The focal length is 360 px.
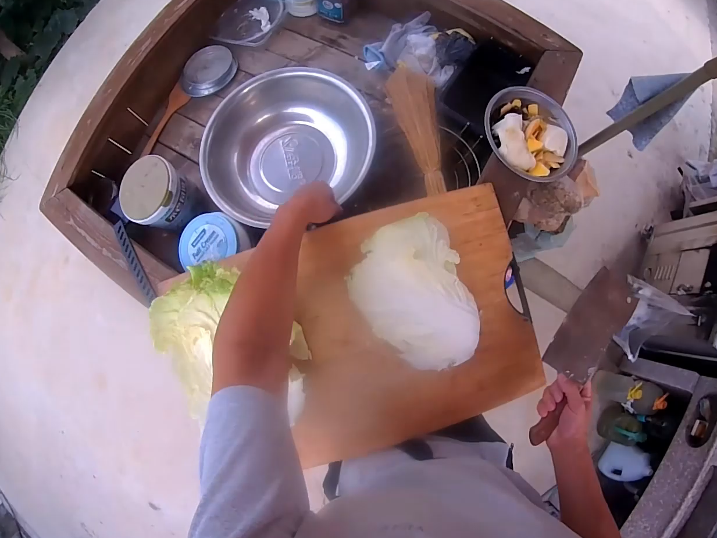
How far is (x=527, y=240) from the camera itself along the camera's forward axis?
1135 mm

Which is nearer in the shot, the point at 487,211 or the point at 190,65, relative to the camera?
the point at 487,211

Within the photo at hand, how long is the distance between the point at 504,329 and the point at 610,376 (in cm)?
127.4

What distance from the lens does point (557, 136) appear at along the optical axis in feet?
1.78

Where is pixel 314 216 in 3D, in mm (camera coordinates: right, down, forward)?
(-62, -74, 499)

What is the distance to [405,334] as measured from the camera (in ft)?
1.58

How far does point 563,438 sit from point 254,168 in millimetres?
800

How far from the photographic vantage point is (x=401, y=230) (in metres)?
0.51

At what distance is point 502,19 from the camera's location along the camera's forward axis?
61.7 centimetres

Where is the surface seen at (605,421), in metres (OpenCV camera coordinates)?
(1.313, 0.858, 1.484)

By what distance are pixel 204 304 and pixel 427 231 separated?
330 millimetres

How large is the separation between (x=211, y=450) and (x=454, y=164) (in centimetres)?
69.2

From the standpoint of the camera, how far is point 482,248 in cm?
55.1

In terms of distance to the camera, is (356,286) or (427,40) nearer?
(356,286)

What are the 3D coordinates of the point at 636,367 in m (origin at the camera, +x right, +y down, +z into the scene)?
(1.362, 0.505, 1.341)

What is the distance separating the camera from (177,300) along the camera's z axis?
0.45 meters

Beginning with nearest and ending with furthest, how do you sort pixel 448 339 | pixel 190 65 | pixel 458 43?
pixel 448 339
pixel 458 43
pixel 190 65

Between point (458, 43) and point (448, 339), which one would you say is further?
point (458, 43)

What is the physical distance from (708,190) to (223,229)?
7.379 ft

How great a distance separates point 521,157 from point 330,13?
675 mm

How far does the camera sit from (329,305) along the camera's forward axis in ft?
1.80

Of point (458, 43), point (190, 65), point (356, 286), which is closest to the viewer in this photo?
point (356, 286)

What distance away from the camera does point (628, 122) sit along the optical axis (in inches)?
26.53
